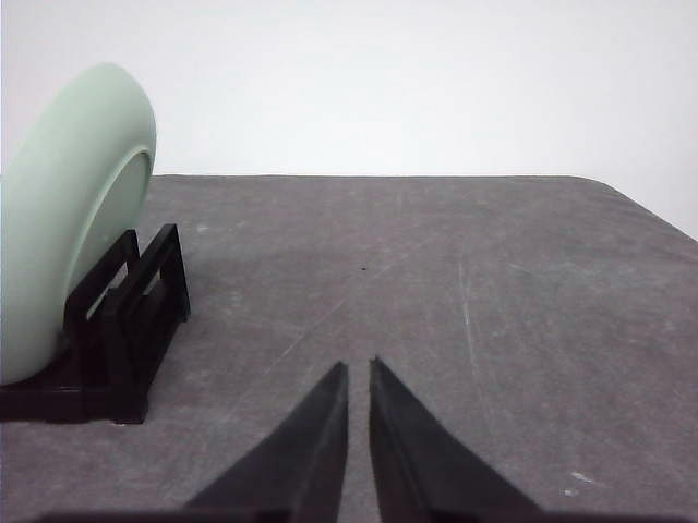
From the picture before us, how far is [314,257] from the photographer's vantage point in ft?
1.608

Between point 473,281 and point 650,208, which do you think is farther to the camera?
point 650,208

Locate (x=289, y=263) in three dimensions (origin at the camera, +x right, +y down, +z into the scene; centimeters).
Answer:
(-6.7, 0.3, 47.9)

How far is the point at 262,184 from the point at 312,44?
196mm

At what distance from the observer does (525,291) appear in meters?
0.442

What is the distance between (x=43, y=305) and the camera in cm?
23.5

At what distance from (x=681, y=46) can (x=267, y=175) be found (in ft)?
1.955

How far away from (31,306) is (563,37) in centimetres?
68.2

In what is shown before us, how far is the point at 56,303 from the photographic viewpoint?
0.246 meters

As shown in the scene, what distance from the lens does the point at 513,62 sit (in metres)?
0.671

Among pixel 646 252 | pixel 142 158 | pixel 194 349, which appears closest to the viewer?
pixel 142 158

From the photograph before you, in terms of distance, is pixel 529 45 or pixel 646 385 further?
pixel 529 45

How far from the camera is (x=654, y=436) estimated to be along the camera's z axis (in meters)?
0.294

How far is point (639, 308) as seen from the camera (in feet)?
1.378

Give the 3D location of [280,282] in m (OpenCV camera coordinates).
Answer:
(-0.070, 0.020, 0.445)

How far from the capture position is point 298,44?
0.649 metres

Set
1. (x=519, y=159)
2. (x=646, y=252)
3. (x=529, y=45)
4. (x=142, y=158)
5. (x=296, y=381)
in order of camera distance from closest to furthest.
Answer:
(x=142, y=158), (x=296, y=381), (x=646, y=252), (x=529, y=45), (x=519, y=159)

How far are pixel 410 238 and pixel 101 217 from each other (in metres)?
0.337

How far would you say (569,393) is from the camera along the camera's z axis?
0.325 meters

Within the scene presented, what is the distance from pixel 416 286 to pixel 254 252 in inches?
6.66

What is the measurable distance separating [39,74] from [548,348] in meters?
0.698

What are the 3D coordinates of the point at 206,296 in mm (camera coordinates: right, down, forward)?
(-129, 31, 421)
